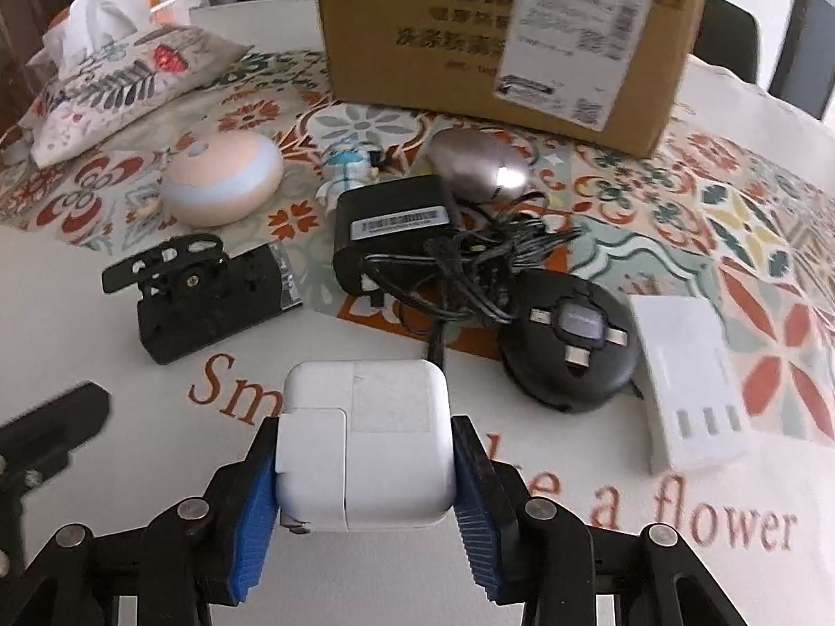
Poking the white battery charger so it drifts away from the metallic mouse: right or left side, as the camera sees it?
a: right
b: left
b

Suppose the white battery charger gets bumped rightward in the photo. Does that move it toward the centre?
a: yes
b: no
b

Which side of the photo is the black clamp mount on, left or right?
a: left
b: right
a

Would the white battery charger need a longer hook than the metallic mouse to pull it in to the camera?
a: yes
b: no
b

